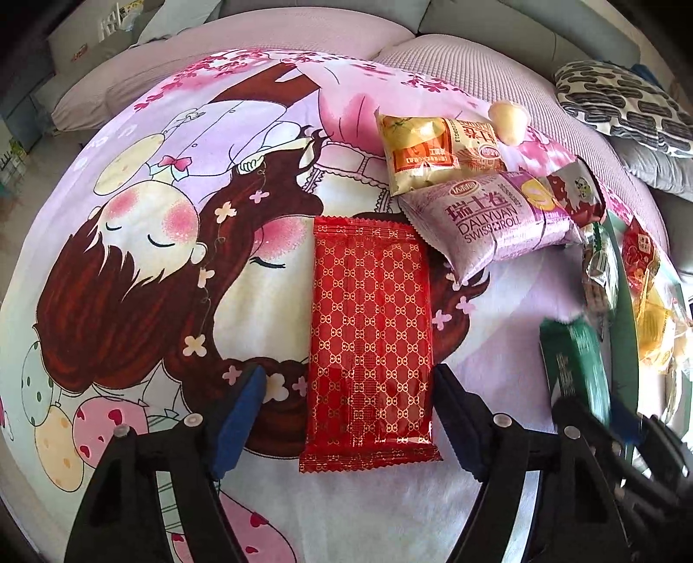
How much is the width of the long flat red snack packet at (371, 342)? 56 mm.
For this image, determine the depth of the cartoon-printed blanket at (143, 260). 120 mm.
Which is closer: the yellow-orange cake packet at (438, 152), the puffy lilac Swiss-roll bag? The puffy lilac Swiss-roll bag.
